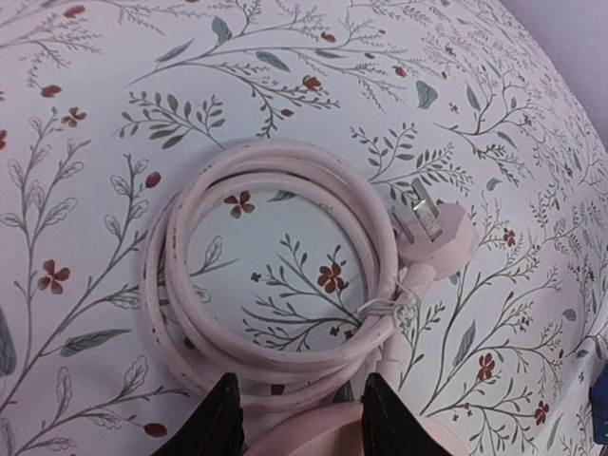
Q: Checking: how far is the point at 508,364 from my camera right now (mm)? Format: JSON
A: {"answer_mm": 150}
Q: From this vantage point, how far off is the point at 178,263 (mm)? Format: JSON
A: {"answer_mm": 111}
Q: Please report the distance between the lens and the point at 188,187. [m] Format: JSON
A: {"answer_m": 0.124}
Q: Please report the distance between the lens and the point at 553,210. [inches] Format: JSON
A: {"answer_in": 8.7}
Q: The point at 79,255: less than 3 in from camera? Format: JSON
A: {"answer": false}
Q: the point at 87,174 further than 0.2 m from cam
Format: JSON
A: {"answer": false}
